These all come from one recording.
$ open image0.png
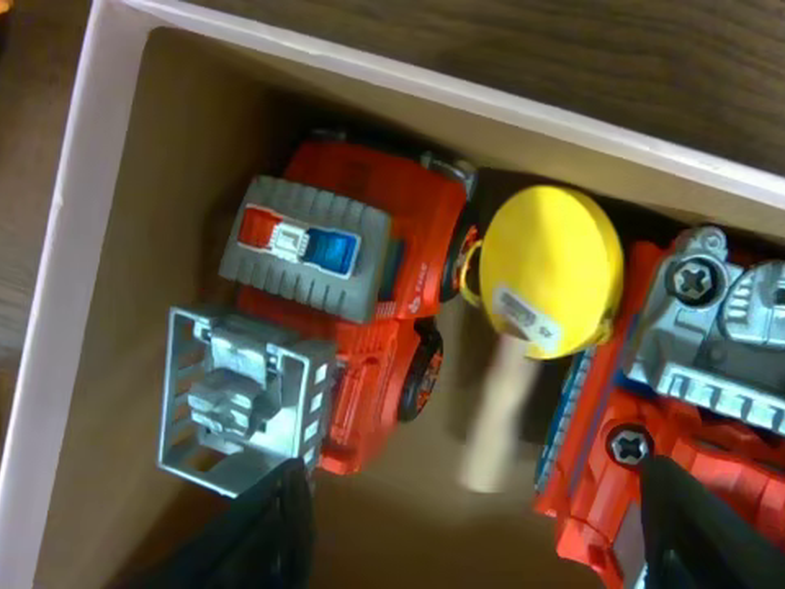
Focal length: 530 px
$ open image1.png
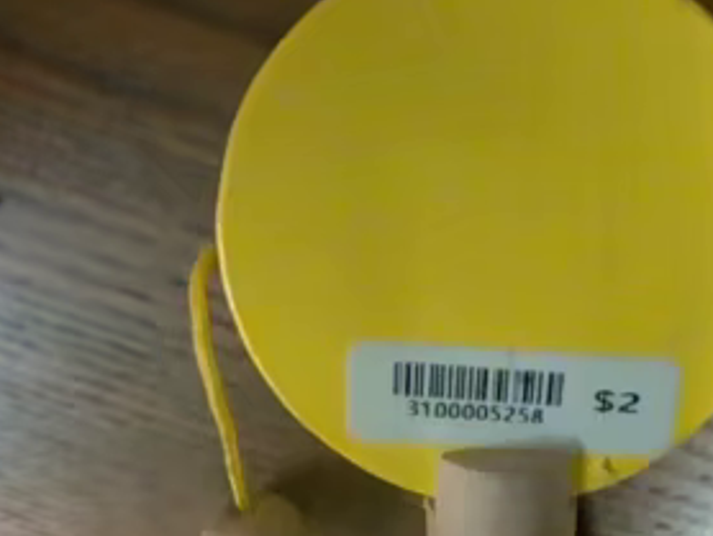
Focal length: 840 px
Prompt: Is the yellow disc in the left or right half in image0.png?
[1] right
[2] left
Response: [1] right

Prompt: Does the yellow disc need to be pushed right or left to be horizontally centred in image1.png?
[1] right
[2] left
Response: [2] left

